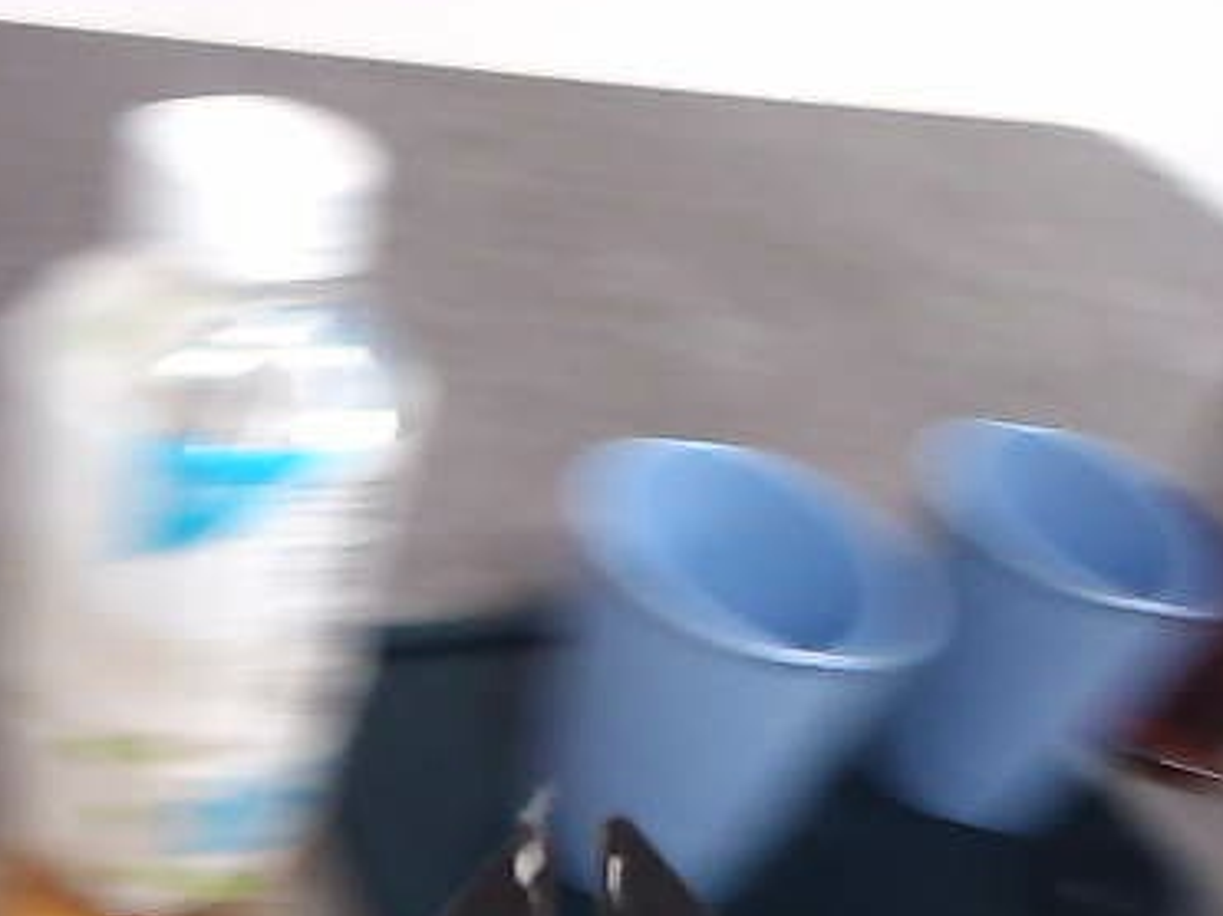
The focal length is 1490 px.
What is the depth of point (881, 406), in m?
0.689
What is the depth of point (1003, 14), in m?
1.008
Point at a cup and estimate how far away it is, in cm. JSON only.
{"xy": [1076, 640], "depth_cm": 41.9}
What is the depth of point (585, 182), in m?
0.777
